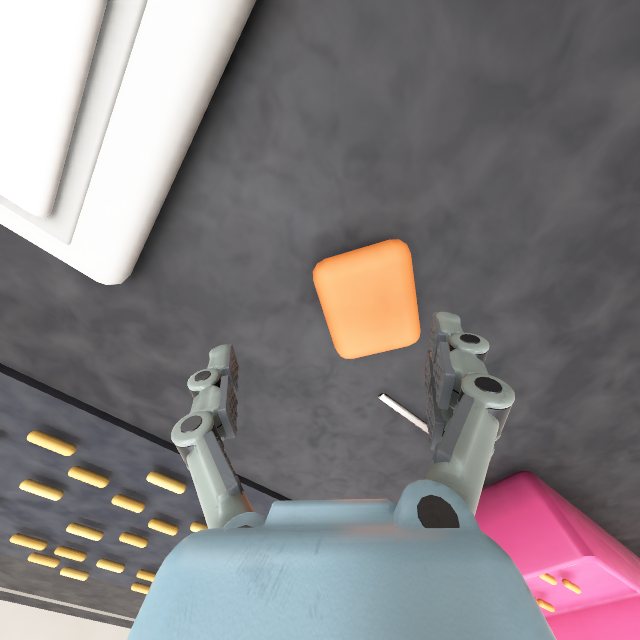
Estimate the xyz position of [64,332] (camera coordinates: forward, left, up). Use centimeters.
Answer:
(23.2, 25.6, -1.3)

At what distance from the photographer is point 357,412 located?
0.27 m

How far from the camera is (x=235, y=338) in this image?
0.23 meters

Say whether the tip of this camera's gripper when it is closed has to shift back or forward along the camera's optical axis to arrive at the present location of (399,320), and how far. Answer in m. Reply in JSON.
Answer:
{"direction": "forward", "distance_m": 0.043}

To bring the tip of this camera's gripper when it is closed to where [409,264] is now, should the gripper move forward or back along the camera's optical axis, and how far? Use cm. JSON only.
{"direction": "forward", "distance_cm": 2.7}

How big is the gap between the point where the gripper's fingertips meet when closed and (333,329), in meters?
0.05

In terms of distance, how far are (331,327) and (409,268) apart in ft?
0.25

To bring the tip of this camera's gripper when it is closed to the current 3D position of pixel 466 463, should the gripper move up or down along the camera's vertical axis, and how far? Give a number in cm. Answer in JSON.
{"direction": "down", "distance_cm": 1.7}

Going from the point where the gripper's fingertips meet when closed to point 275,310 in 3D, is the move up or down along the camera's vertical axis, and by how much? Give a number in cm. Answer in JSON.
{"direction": "up", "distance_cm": 2.8}

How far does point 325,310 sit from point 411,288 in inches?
2.72

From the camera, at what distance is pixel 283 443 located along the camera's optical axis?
301 mm

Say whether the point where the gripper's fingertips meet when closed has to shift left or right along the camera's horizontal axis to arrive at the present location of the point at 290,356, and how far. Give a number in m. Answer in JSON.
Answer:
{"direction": "left", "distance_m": 0.037}

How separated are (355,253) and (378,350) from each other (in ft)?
0.28

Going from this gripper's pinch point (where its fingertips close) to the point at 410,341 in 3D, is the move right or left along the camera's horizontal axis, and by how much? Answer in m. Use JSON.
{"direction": "right", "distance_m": 0.071}

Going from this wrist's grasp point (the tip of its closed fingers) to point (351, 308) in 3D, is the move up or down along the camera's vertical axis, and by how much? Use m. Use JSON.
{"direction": "up", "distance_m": 0.028}

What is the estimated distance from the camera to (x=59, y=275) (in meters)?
0.20

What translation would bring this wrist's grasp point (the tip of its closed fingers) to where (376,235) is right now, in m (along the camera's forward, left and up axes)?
(0.041, -0.039, 0.087)

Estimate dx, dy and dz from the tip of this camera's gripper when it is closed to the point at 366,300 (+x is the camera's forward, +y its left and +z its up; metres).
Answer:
(0.036, -0.030, 0.034)

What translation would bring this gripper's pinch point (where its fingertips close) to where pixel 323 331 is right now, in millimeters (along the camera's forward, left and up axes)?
(81, 3, 8)

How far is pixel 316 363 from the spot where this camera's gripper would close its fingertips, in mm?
102
